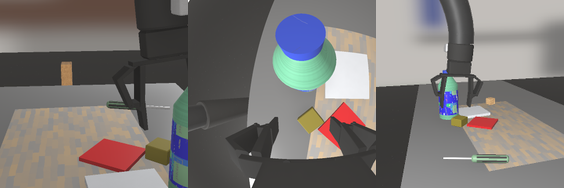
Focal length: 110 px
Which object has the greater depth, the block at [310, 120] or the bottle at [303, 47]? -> block
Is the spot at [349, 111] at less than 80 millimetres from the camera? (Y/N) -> N.
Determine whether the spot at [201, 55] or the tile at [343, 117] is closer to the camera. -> tile at [343, 117]
